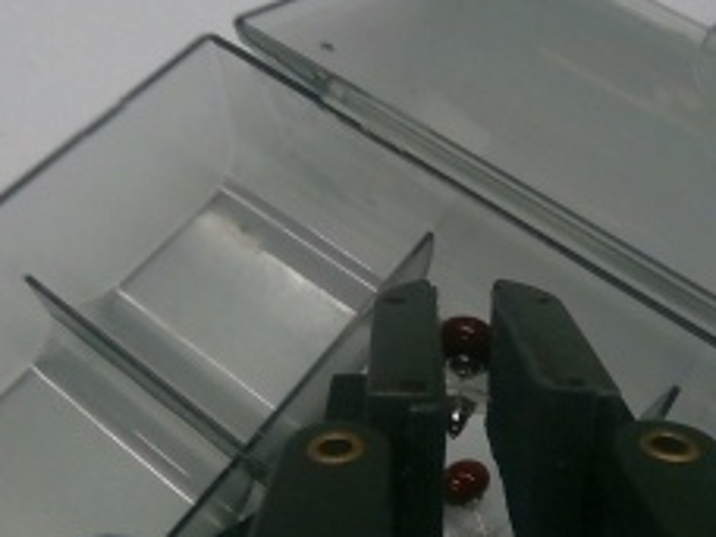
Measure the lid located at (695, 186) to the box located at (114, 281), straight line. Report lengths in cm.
15.9 centimeters

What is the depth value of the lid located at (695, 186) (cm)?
18.9 centimeters

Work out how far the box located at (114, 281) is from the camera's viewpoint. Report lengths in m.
0.174 meters

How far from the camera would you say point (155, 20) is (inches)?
8.8 inches

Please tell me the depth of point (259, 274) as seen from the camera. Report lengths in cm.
17.3 centimeters

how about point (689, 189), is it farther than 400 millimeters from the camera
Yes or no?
no

